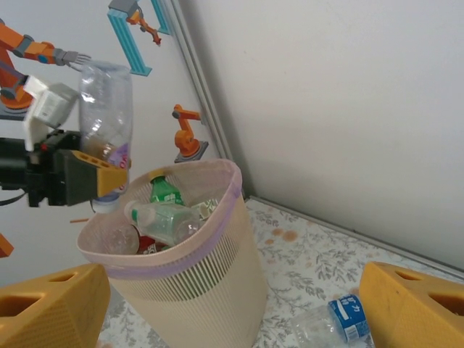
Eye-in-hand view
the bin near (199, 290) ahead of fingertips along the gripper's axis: 22.1 centimeters
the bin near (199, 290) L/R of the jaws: left
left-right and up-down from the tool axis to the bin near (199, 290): left: 4.9 centimeters, down: 25.7 centimeters
